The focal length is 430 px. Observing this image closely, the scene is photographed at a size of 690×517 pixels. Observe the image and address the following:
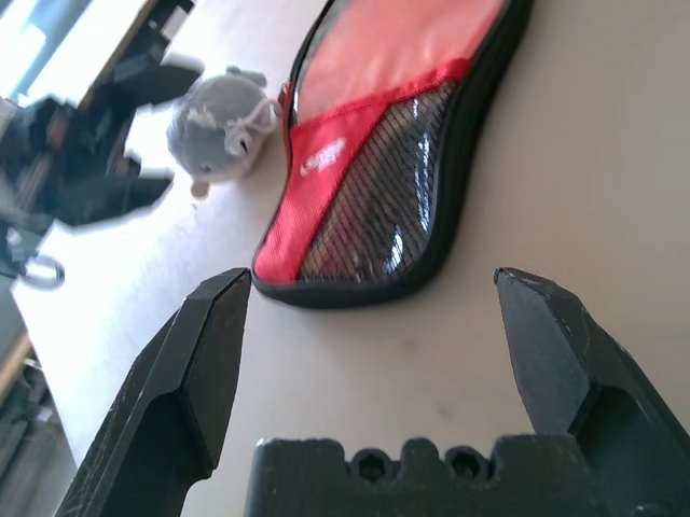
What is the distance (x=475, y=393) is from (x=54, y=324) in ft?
1.55

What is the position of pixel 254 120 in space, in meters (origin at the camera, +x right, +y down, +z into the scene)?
(-0.062, -0.102, 0.314)

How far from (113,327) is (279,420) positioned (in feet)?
0.76

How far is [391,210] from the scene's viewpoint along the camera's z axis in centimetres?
20.1

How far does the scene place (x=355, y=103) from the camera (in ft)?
0.83

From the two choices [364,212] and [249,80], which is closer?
[364,212]

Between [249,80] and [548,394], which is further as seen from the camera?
[249,80]

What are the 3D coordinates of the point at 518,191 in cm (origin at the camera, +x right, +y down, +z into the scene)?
(7.9, -2.9, 18.5)

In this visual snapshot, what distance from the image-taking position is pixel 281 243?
234 mm

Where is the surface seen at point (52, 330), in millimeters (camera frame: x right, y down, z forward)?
(-311, 79, 455)

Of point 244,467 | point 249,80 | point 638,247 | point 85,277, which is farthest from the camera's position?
point 85,277

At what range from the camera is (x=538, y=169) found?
184mm

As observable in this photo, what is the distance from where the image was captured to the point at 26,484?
2.01 meters

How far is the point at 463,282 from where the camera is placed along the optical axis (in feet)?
0.59

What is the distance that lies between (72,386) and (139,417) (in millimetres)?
363

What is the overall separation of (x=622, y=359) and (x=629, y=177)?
0.11m

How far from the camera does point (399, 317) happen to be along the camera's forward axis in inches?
7.56

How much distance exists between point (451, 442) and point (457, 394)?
17 millimetres

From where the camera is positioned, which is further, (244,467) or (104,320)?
(104,320)

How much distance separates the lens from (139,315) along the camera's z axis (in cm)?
34.6

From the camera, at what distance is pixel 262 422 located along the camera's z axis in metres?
0.21

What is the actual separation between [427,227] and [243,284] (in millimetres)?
99

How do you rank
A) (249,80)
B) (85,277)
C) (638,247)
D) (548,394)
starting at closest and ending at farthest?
(548,394), (638,247), (249,80), (85,277)
